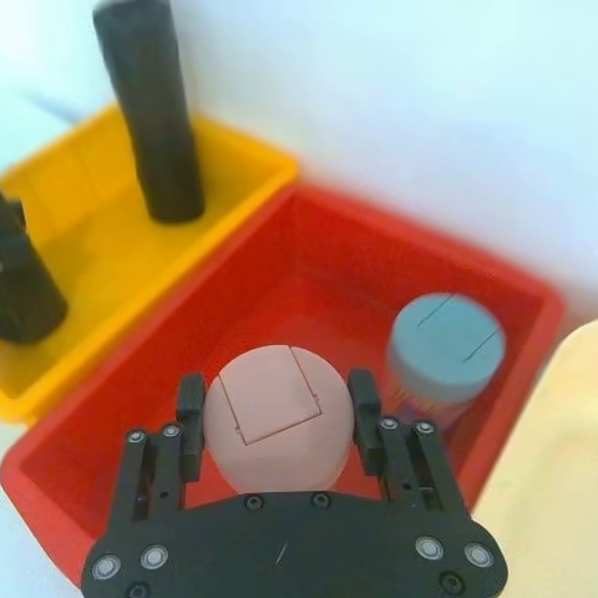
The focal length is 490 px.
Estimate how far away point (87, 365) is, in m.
0.248
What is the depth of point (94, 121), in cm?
38.1
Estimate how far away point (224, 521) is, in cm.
10.8
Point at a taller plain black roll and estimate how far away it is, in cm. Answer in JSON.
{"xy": [135, 30], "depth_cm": 27.6}
